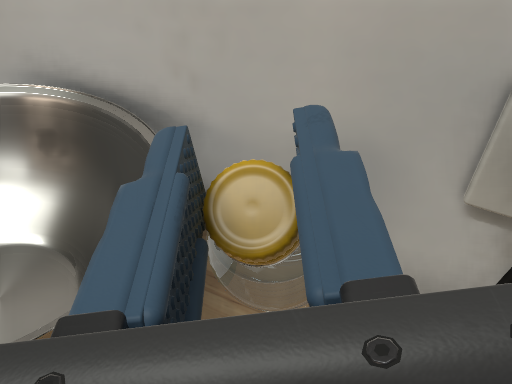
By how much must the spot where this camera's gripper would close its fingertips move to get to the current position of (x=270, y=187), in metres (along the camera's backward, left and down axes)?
(0.008, -0.007, 0.010)

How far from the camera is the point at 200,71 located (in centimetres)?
32.3

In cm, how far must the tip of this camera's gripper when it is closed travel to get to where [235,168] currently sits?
0.8

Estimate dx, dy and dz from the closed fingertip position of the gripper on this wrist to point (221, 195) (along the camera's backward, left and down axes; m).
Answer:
(0.006, 0.008, 0.012)

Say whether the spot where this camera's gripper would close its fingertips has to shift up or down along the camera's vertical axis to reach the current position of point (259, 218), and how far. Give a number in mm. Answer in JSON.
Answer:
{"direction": "down", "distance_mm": 19}

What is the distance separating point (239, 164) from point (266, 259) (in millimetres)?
30

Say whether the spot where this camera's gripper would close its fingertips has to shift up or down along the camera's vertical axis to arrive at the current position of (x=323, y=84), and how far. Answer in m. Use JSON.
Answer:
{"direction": "up", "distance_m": 0.053}

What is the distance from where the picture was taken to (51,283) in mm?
343

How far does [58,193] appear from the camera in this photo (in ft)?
1.239

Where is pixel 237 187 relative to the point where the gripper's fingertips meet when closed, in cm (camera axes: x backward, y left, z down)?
(0.6, 0.3, 1.0)

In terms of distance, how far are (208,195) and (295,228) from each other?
28 millimetres

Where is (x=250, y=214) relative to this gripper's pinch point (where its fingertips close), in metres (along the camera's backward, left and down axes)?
(0.009, -0.001, 0.018)

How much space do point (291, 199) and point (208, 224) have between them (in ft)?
0.084

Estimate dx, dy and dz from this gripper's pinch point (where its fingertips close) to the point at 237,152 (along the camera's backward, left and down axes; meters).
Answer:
(-0.197, 0.011, -0.017)

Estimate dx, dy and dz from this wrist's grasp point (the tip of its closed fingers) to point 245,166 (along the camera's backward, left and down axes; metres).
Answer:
(0.006, 0.001, 0.004)

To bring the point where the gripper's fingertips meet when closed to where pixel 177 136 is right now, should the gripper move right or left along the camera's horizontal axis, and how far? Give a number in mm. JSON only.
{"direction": "left", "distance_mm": 20}

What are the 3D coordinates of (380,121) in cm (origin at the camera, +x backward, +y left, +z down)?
(-29.2, -7.4, -4.2)

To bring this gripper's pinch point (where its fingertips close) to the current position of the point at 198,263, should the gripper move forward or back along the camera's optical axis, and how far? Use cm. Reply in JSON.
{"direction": "back", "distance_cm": 2.5}

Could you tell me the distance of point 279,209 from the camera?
14.4 centimetres

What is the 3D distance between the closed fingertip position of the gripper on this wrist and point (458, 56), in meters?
0.158
